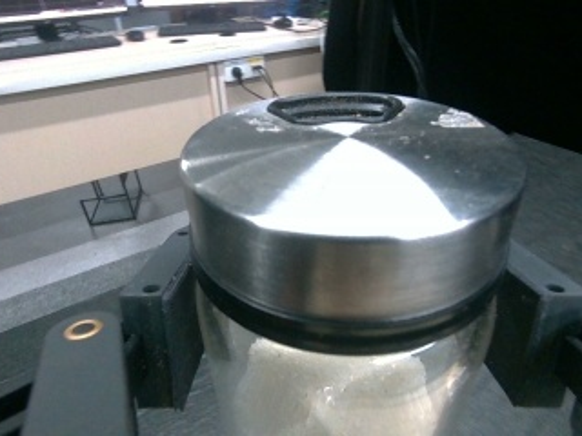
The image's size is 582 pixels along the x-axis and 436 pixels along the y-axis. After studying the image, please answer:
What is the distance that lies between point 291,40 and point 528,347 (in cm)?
176.6

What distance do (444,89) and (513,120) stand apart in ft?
0.880

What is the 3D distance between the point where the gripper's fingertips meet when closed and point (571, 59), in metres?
1.148

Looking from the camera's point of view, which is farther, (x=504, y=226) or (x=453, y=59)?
(x=453, y=59)

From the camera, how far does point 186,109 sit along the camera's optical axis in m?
1.585

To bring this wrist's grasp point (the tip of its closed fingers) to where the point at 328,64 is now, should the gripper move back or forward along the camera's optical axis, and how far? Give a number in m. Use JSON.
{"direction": "forward", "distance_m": 1.339}

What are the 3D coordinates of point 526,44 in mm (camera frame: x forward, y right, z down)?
(1027, 626, -462)

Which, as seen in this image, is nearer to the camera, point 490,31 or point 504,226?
point 504,226

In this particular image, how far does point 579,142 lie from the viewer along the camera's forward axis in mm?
989

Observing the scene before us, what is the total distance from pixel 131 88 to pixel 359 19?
83.8 centimetres

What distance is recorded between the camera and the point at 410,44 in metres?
1.369

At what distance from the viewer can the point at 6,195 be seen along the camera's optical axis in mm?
1364

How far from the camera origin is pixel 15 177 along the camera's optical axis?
1.351 meters

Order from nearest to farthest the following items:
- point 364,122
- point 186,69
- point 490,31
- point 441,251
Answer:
point 441,251
point 364,122
point 490,31
point 186,69

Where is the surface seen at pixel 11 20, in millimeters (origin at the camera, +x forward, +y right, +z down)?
(1570, -1098, -778)

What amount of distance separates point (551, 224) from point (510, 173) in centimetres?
69.1

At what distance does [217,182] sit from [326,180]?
0.057 ft

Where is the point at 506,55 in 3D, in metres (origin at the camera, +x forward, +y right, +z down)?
(1.082, 0.603, -0.455)

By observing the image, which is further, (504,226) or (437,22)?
(437,22)

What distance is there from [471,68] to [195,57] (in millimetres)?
969

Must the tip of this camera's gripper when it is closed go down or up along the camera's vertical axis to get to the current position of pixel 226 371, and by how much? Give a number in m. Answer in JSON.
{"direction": "down", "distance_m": 0.022}

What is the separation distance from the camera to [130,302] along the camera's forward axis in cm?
7.1

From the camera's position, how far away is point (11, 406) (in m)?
0.064

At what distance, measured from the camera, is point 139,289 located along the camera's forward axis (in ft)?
0.238

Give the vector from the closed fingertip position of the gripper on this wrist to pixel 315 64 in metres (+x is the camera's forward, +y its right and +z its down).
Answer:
(1.713, 0.103, -0.720)

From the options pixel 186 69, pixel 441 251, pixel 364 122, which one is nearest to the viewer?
pixel 441 251

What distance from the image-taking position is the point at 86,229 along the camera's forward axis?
194.4 centimetres
